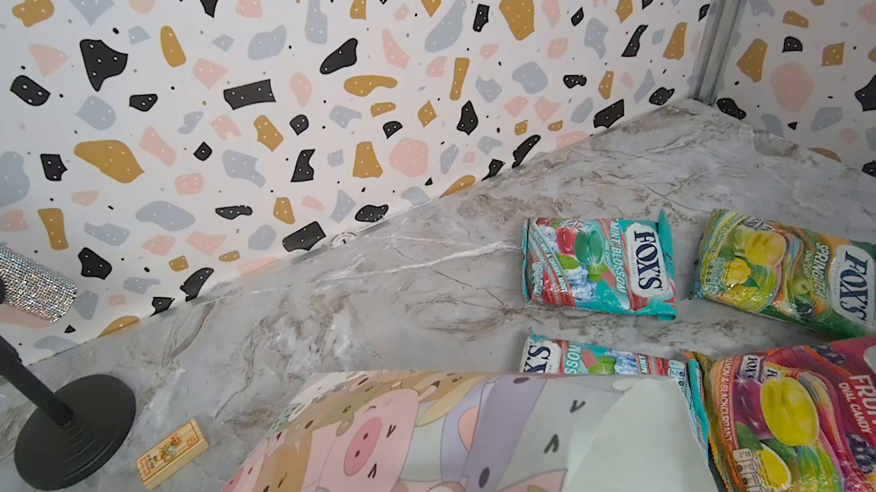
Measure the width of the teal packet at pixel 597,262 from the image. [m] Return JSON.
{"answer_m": 0.145}
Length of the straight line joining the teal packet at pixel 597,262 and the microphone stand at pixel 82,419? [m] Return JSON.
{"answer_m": 0.542}
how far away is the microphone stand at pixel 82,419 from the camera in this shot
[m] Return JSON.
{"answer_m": 0.470}
